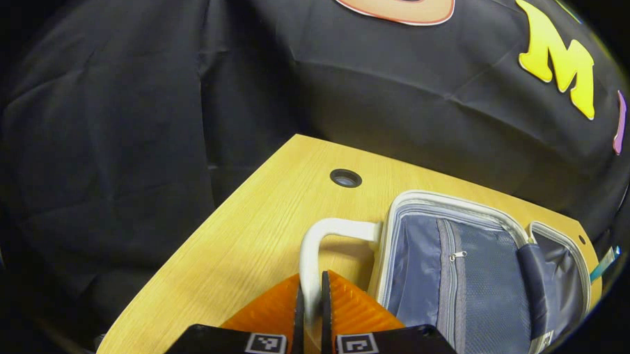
**Question:** In this image, which is closer: the spot at pixel 250,342 or the spot at pixel 399,297?
**Answer:** It looks like the spot at pixel 250,342 is nearer.

**Question:** Range to the spot at pixel 219,211 (centimetres)?
**Answer:** The depth is 20.5 cm.

**Question:** Quick one: depth of the spot at pixel 328,311 (centimetres)?
**Answer:** Its depth is about 9.0 cm.

**Question:** Depth-wise, which is further back, the spot at pixel 188,108 or the spot at pixel 223,234?
**Answer:** The spot at pixel 188,108.

**Question:** Estimate depth: the spot at pixel 303,45. Answer in centimetres.
**Answer:** Maybe 34.0 cm.

**Question:** Estimate how far the spot at pixel 399,297 lies from the spot at pixel 303,45 in the physical scene. Answer in centimetres.
**Answer:** Straight line: 43.7 cm.

**Question:** Not the pixel distance, the real one: how far is the spot at pixel 219,211 from the spot at pixel 188,108 (centimetres)?
**Answer:** Around 30.2 cm.

